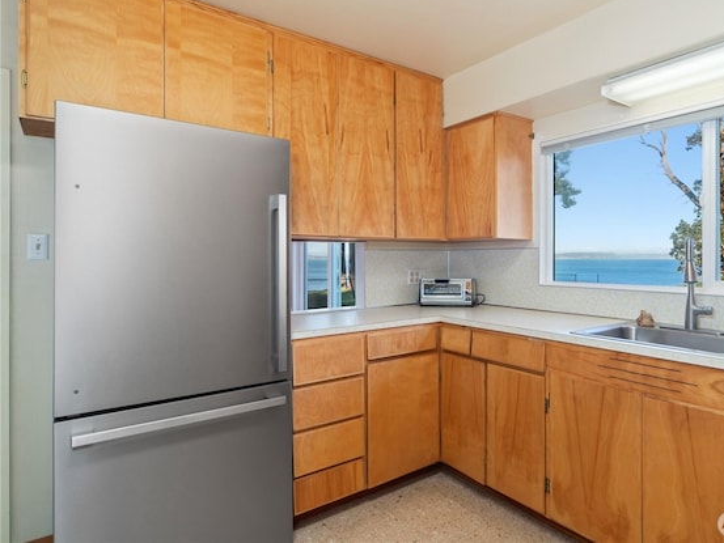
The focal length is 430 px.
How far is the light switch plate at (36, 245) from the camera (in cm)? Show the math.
Edge pixels: (38, 233), (38, 260)
True size ~ 12.0 cm
Size in pixels = 260 - 233 = 27 px
Depth = focal length * true size / size in pixels = 430 * 12.0 / 27 = 191.1 cm
